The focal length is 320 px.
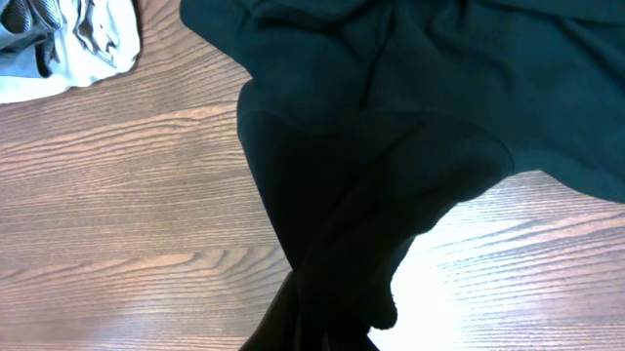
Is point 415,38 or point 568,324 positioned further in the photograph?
point 568,324

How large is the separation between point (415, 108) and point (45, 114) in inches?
15.79

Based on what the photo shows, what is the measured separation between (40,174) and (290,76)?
339 millimetres

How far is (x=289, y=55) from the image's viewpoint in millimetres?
281

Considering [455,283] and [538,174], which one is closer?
[538,174]

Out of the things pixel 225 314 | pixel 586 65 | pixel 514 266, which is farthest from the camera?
pixel 225 314

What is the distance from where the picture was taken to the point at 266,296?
37.5 cm

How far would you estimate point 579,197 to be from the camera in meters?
0.285

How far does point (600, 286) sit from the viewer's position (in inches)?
11.97

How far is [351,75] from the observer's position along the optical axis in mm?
276

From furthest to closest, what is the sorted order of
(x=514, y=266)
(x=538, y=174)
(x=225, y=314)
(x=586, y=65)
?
(x=225, y=314) → (x=514, y=266) → (x=538, y=174) → (x=586, y=65)

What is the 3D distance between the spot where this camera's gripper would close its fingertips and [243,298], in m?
0.319

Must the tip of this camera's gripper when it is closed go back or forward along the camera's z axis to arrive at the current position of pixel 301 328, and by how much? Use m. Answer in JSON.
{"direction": "back", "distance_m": 0.028}

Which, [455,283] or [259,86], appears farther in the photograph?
[455,283]

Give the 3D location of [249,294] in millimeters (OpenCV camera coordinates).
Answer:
(-77, 142, 379)

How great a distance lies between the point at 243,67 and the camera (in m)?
0.304

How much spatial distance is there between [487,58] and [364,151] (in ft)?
0.402

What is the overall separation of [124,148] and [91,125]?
0.046 m

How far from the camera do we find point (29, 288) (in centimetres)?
43.9

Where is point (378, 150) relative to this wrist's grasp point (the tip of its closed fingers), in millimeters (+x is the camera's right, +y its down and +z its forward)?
(57, -56, 179)

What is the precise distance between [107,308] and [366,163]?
40.5 cm

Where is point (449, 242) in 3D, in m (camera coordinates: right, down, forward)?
(0.136, 0.067, 0.318)

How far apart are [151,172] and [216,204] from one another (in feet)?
0.269

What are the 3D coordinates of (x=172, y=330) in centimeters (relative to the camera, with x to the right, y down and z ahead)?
(-18.7, 20.4, 41.6)

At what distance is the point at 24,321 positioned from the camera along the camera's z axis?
18.08 inches

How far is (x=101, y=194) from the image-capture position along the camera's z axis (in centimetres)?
37.5

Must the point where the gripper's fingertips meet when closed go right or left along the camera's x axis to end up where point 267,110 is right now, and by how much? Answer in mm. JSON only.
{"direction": "left", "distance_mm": 42}
